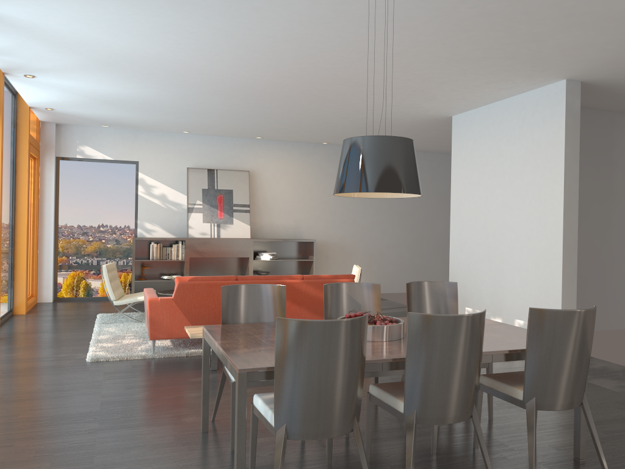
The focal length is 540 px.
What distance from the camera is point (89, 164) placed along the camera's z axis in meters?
9.88

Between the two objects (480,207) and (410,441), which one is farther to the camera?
(480,207)

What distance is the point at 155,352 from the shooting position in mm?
5752

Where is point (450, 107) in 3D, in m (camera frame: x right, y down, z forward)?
(1.97, -1.74, 7.70)

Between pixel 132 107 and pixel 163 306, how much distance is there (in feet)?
12.5

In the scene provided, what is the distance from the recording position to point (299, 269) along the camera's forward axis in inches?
434

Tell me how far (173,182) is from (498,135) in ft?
19.6

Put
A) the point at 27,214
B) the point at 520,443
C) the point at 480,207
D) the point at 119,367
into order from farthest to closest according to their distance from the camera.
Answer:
the point at 27,214 → the point at 480,207 → the point at 119,367 → the point at 520,443

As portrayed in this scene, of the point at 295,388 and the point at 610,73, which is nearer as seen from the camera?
the point at 295,388

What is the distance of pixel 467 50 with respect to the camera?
529 centimetres

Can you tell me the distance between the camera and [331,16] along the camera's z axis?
14.7ft

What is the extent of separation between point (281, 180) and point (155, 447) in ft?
26.3

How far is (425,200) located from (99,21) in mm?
8725

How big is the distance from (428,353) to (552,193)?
439 cm

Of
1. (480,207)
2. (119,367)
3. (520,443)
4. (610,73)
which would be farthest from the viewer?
(480,207)

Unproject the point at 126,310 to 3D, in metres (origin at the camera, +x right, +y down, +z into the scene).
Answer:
(-3.00, 1.30, 8.75)

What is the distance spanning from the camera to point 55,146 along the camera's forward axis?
9.62 m

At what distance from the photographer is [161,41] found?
17.0ft

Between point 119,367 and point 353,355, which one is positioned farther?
point 119,367

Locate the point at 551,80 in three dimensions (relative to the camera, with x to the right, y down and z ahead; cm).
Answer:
(276, -173, 625)

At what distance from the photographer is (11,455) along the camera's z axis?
10.6 feet

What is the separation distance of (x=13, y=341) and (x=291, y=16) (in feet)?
15.9

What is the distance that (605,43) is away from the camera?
197 inches
